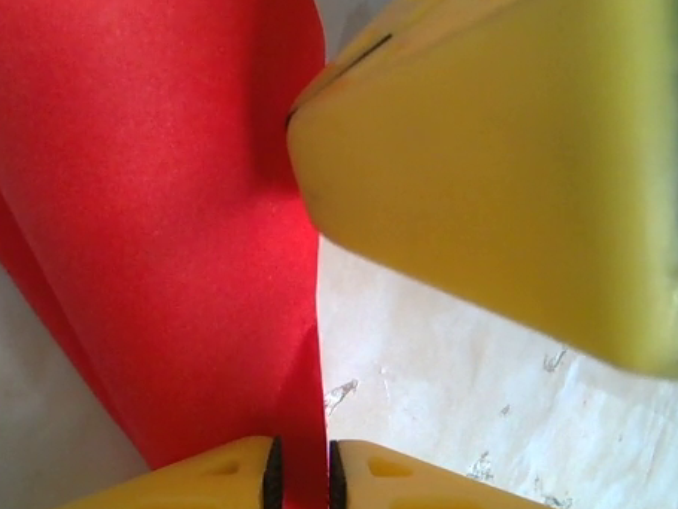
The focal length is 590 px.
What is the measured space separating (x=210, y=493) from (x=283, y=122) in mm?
57

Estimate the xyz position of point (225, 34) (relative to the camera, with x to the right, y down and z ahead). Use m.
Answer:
(-0.017, -0.033, 0.086)

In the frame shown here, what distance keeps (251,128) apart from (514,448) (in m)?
0.111

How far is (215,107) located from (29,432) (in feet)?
0.172

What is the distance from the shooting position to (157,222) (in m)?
0.081

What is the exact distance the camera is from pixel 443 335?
0.131m

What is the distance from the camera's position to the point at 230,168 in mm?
88

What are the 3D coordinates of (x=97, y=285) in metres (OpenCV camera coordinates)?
(-0.032, 0.004, 0.076)

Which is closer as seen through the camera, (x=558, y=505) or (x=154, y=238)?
(x=154, y=238)

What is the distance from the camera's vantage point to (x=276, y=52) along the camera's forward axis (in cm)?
9.3

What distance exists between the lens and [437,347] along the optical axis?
13.0cm

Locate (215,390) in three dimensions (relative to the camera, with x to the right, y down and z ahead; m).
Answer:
(-0.019, 0.021, 0.089)

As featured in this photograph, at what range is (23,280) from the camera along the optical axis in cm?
7.3

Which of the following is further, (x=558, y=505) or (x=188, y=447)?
(x=558, y=505)

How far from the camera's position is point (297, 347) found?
0.323ft

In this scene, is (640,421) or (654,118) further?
(640,421)

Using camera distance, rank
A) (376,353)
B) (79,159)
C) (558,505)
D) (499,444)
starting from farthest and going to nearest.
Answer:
(558,505) → (499,444) → (376,353) → (79,159)

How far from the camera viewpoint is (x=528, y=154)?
0.156ft

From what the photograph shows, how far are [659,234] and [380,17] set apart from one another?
0.049 meters

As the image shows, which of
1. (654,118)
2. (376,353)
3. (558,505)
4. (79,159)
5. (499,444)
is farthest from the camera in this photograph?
(558,505)

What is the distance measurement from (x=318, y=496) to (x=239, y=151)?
6.0cm

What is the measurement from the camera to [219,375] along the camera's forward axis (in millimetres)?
89

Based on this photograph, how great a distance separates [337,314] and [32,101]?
0.208ft
